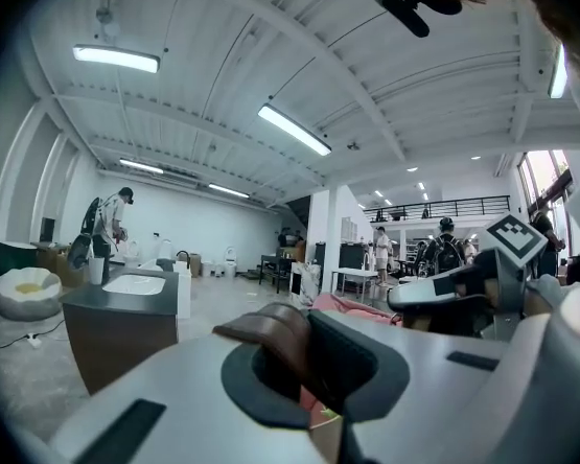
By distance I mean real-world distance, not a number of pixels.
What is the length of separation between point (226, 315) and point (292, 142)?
2.980m

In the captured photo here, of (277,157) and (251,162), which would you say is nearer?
(277,157)

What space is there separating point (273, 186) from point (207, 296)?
327.4 cm

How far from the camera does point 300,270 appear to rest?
10.119 feet

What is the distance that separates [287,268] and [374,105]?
3605mm

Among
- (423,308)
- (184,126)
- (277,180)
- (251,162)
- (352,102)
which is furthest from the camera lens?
(277,180)

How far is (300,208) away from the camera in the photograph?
474.9 centimetres

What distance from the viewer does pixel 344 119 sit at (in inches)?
72.72

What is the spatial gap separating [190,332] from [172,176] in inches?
164.24

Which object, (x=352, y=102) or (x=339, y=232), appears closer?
(x=352, y=102)

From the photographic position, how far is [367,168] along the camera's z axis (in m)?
2.706

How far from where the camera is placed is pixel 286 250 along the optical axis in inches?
166.62

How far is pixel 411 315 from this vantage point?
118 millimetres

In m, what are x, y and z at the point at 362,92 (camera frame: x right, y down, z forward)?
(0.750, -1.543, 1.285)

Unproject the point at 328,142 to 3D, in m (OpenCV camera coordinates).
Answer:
(0.629, -1.518, 2.404)

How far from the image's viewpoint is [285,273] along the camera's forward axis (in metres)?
3.963

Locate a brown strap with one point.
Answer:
[276,329]

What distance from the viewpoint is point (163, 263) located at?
260.0 cm
